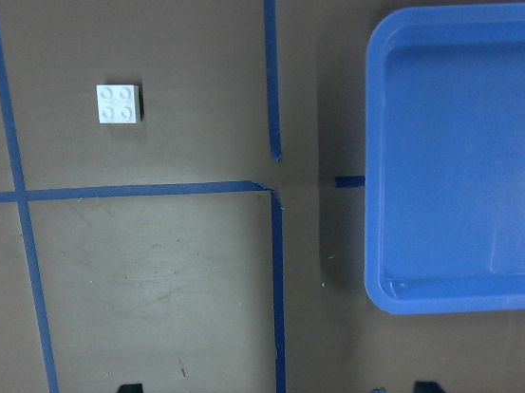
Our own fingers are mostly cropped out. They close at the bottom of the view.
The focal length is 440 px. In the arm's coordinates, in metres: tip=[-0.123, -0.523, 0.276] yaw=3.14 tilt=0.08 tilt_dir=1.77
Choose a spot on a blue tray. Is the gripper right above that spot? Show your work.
Blue tray: pixel (458, 73)
Where the gripper would land: (255, 233)
Offset right in the picture ≈ 0.184 m
Offset up in the picture ≈ 0.143 m
Picture right, in the arm's axes = (cos(yaw), sin(yaw)) = (cos(3.14), sin(3.14)) = (-1.000, 0.002)
Picture up, in the arm's axes = (-sin(yaw), cos(yaw)) = (-0.002, -1.000)
Move = offset right * picture right + offset up * picture up = 0.184 * (-1.000, 0.002) + 0.143 * (-0.002, -1.000) = (-0.184, -0.143) m
New position = tip + move = (-0.123, -0.523) + (-0.184, -0.143) = (-0.307, -0.666) m
Length of the move = sqrt((-0.184)^2 + (-0.143)^2) = 0.233 m
Lined up (within 0.02 m)? 0.233 >= 0.02, so no
